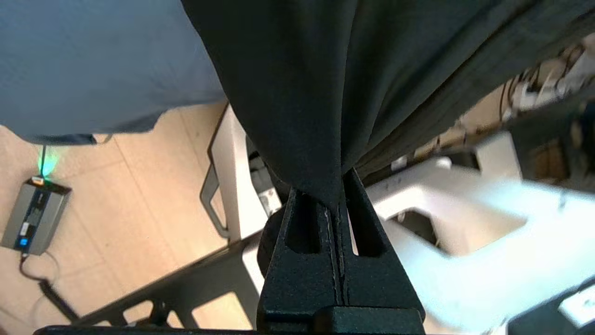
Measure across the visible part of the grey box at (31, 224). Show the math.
Physical size ≈ 22.2 cm
Opposite edges: (21, 251), (50, 180)
Size in the image = √((50 − 21)² + (251 − 180)²) = 77 px
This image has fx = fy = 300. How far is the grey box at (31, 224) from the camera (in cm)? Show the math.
Depth = focal length × physical size / size in the image = 300 × 22.2 / 77 = 86.5 cm
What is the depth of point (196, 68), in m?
0.357
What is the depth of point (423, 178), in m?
0.348
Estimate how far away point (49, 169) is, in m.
0.798
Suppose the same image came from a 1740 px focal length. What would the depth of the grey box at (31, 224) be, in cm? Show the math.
Depth = focal length × physical size / size in the image = 1740 × 22.2 / 77 = 501.7 cm
